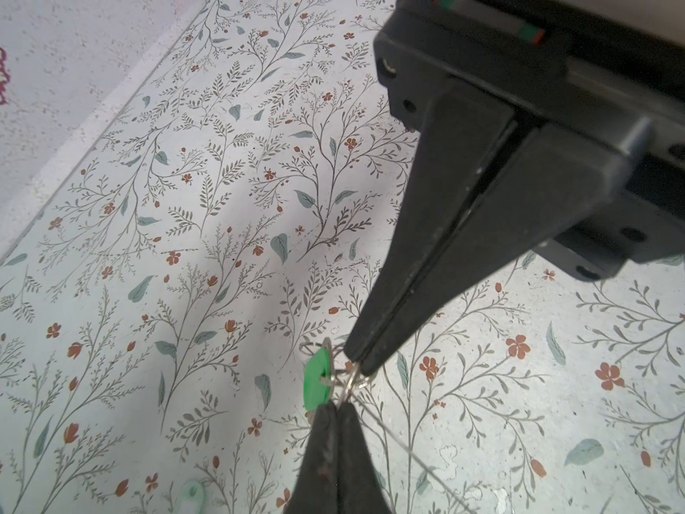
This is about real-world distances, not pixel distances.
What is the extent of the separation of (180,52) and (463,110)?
0.603m

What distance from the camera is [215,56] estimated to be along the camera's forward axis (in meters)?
0.471

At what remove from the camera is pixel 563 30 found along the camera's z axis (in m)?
0.070

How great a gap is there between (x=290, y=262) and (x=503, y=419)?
0.221 metres

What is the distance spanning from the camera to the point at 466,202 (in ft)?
0.251

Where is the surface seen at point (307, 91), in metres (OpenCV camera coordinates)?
(-0.051, -0.220, 0.404)

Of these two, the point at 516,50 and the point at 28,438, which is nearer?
the point at 516,50

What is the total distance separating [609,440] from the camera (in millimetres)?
209

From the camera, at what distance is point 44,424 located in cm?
26.3

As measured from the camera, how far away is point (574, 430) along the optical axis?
21.4 cm

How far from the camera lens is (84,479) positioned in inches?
9.46

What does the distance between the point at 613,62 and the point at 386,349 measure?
0.086 metres

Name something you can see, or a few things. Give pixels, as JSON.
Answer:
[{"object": "thin wire ring", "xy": [350, 380]}, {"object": "green-tagged key", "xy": [317, 378]}]

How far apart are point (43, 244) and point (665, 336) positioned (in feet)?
2.119

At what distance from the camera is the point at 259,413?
244 mm

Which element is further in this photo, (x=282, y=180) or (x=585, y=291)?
(x=282, y=180)

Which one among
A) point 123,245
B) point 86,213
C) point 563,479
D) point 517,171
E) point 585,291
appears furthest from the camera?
point 86,213

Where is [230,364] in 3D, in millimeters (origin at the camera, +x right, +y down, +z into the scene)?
(-103, 93, 264)
